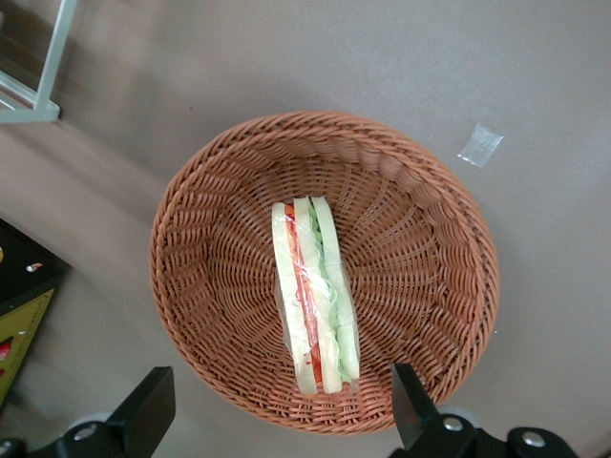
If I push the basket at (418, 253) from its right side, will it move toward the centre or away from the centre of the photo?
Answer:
toward the centre
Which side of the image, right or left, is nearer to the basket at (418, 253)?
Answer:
right
